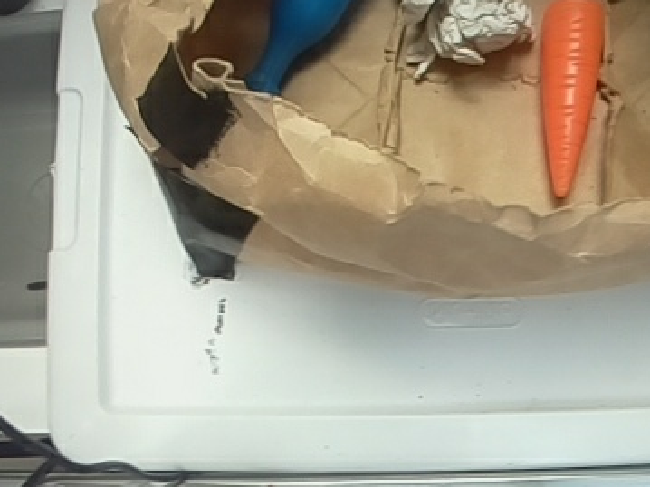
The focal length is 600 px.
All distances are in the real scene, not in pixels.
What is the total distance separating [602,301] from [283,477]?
0.568 feet

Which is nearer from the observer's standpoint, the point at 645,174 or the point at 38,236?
the point at 645,174

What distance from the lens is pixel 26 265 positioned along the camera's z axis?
0.339m

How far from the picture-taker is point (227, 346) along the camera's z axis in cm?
29.1

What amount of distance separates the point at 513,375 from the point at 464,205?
14.7cm

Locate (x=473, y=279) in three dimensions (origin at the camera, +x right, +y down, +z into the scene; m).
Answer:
(0.045, 0.011, 0.181)

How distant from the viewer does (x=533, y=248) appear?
6.12 inches

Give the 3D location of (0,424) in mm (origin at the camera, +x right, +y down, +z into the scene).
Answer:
(-168, 92, 309)

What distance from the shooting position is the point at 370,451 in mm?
269

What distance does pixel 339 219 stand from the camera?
17.4 centimetres

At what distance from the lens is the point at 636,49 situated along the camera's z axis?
0.936 feet

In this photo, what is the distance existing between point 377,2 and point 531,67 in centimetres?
8.4

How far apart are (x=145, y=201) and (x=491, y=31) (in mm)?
183

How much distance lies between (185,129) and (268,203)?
0.031 m

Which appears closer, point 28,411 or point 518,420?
point 518,420

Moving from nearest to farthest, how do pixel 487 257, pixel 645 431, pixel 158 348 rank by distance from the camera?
pixel 487 257 → pixel 645 431 → pixel 158 348

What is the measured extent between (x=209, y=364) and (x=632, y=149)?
228 mm

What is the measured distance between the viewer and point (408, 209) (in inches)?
6.15

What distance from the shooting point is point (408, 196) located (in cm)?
15.6

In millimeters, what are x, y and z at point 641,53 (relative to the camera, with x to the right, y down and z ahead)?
(154, -95, 285)

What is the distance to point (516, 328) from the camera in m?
0.271

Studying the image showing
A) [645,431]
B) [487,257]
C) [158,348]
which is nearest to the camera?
[487,257]

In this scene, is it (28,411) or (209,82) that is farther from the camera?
(28,411)
